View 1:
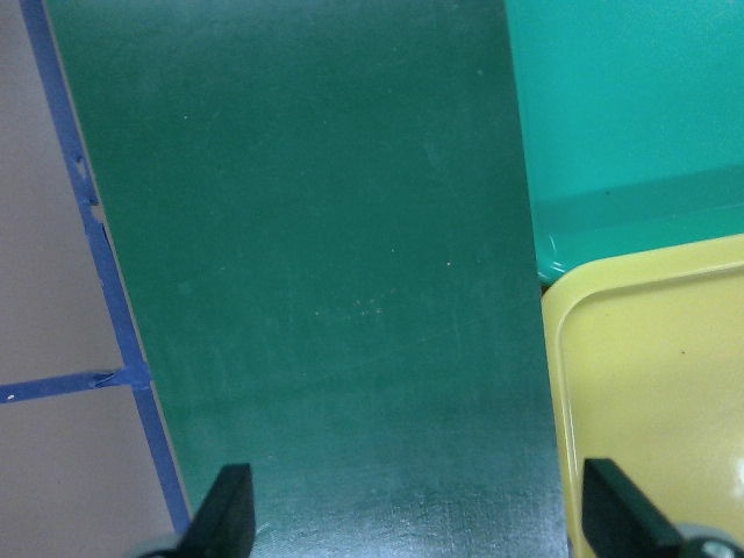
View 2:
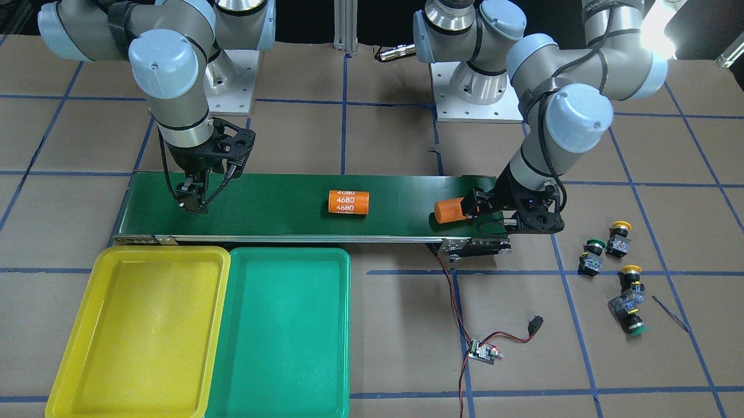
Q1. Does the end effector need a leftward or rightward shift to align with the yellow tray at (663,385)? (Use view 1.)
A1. Right

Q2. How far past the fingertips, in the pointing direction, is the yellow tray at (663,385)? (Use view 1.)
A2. Roughly 12.5cm

